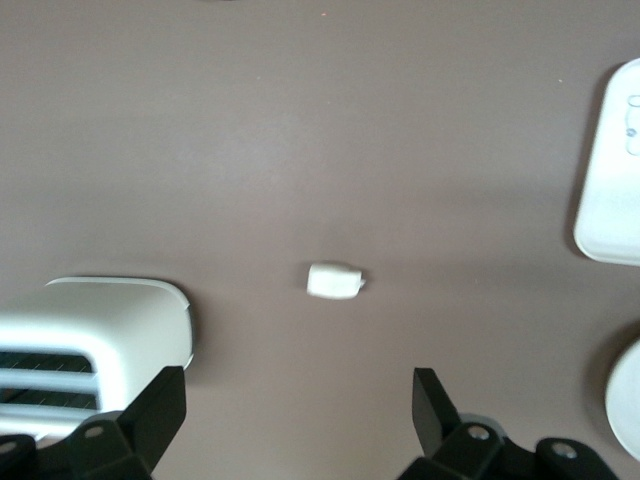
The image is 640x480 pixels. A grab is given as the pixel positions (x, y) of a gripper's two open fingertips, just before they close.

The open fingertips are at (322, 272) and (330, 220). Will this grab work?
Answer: No

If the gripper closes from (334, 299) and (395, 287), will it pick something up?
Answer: No

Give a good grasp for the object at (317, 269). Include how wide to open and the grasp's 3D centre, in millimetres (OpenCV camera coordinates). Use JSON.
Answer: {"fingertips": [[330, 302], [336, 252]], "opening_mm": 66, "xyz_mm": [13, 42, 489]}

